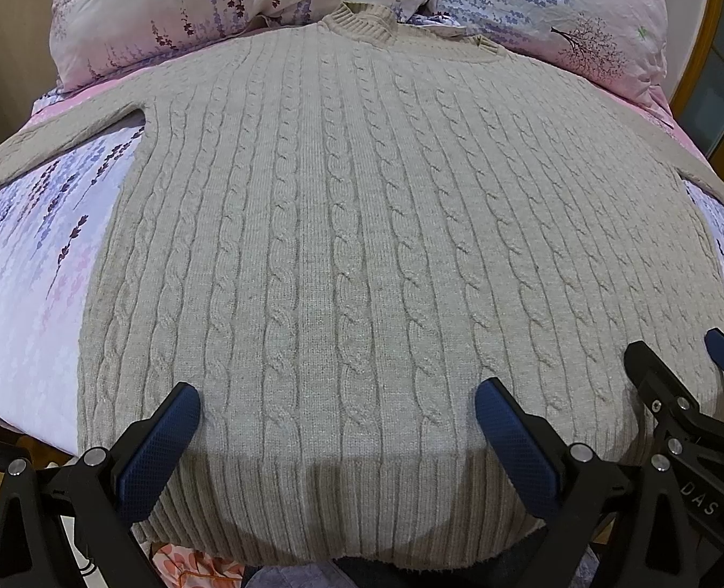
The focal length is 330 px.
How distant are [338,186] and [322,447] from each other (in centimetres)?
11.6

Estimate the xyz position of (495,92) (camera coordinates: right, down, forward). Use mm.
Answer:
(117, -171, 230)

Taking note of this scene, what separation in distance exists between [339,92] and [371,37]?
131 millimetres

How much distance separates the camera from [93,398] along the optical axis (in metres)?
0.096

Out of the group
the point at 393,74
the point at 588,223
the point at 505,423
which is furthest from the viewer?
the point at 393,74

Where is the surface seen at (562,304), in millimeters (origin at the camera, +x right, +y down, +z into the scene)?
(91, 5, 130)

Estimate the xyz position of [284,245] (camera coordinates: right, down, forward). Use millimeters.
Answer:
(-33, -21, 138)

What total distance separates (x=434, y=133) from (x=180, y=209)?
0.153 meters

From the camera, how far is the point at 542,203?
162 millimetres

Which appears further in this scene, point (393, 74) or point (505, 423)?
point (393, 74)

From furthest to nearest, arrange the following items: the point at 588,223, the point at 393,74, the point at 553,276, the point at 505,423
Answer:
the point at 393,74, the point at 588,223, the point at 553,276, the point at 505,423

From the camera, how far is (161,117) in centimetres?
18.5

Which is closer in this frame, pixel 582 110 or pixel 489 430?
pixel 489 430

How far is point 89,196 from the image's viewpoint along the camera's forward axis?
16.1 cm

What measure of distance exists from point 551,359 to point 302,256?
0.111m

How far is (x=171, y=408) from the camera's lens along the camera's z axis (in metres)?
0.085

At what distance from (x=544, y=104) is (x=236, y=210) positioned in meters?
0.278

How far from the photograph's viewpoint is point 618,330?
0.411 feet

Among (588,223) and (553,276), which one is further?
(588,223)

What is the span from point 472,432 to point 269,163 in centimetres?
15.7

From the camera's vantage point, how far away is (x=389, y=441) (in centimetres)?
10.2

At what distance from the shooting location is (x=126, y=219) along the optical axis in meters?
0.138

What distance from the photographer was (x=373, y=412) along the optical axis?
10.6cm
